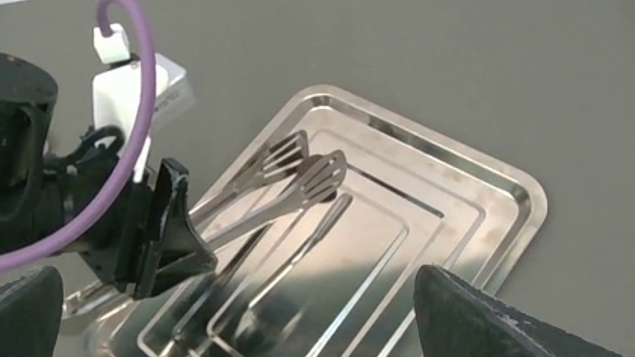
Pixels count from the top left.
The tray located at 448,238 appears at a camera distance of 19.1 inches.
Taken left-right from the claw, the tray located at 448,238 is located 6.6 inches right.
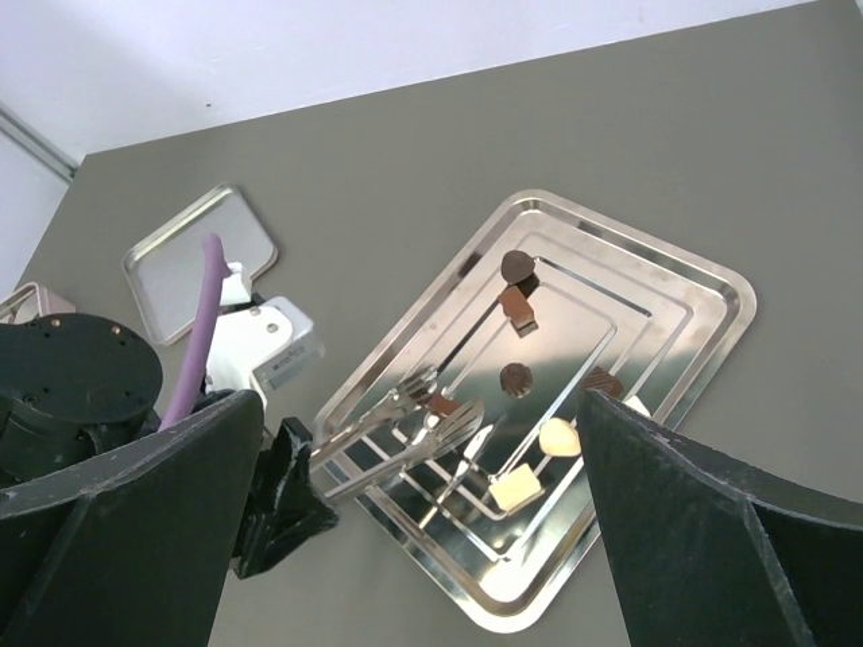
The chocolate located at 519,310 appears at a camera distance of 19.0 inches.
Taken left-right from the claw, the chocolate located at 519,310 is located 3.3 inches right.
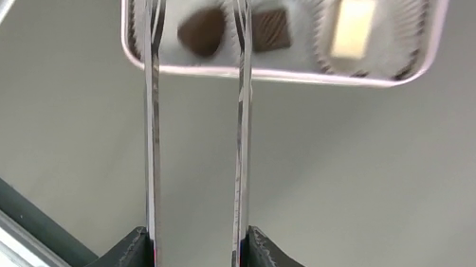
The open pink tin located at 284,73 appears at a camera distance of 8.7 inches.
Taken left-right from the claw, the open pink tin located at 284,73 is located 2.1 inches right.
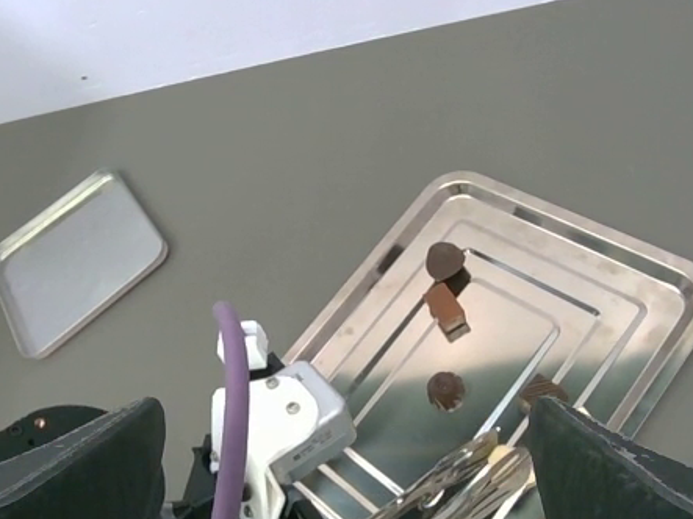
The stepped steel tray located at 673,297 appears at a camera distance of 17.7 inches.
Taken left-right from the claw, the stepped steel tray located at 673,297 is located 9.3 inches right.
